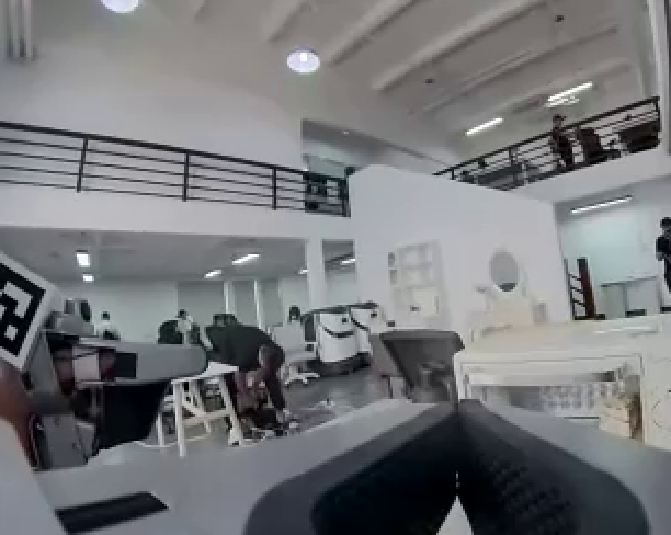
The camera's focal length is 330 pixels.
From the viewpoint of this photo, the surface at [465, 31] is 5.2 meters away.
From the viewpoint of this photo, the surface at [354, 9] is 5.2 meters away.
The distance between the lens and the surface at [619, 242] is 4.2 meters.
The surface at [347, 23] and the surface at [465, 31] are 2.3 meters apart.
